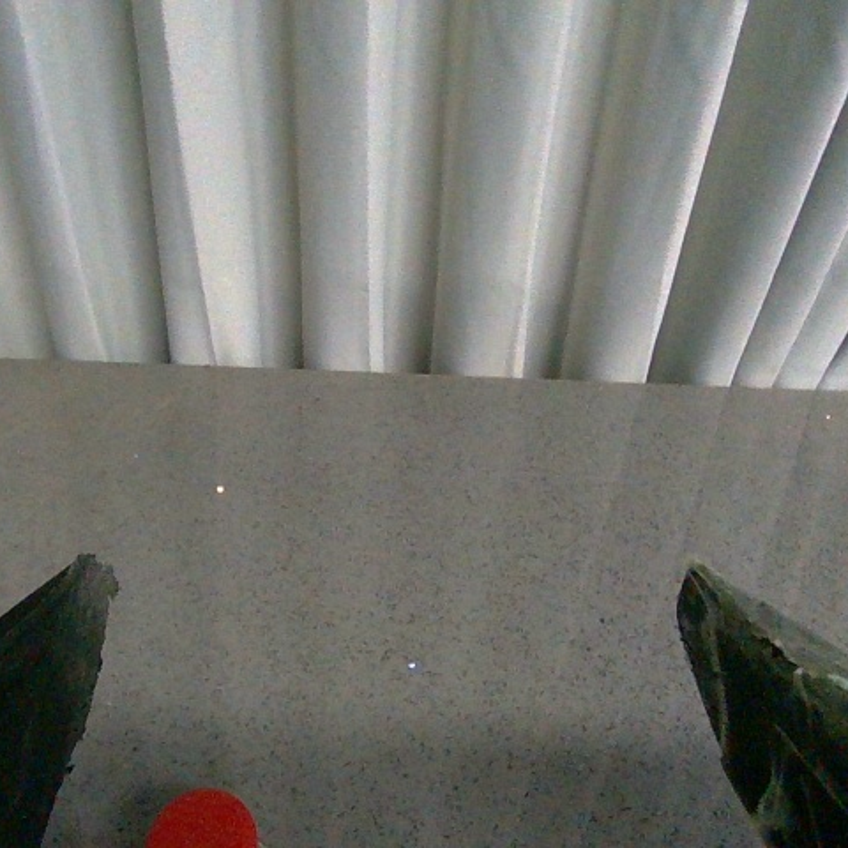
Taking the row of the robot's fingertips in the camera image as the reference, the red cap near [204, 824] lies below it.
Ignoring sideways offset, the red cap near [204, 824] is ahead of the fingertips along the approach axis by 6.4 cm.
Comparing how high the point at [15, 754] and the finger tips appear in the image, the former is lower.
